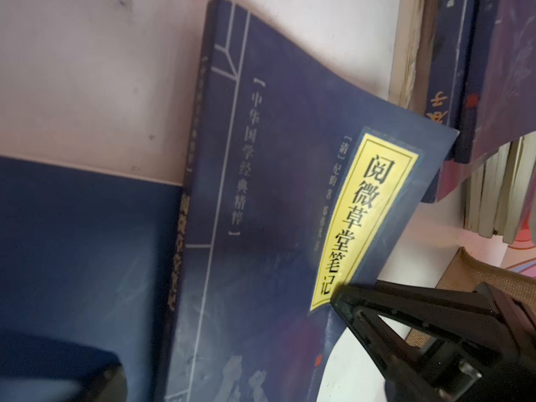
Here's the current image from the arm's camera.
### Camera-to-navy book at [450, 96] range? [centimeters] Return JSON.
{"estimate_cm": 15.3}

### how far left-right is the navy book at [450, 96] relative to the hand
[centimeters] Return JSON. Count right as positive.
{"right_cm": 10.6}

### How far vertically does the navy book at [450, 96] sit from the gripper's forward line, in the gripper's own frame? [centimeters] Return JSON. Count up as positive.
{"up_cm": 7.4}

